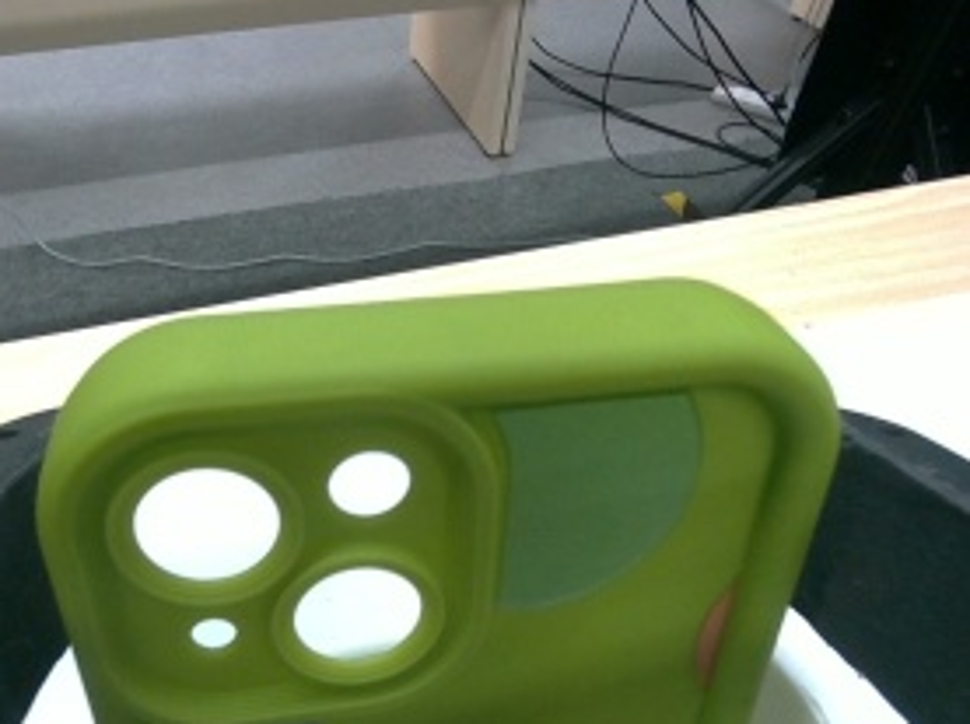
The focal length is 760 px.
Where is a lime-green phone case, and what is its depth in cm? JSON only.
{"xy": [428, 519], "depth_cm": 6.8}
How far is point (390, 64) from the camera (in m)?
2.018
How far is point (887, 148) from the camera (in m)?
1.201
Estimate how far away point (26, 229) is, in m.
1.513
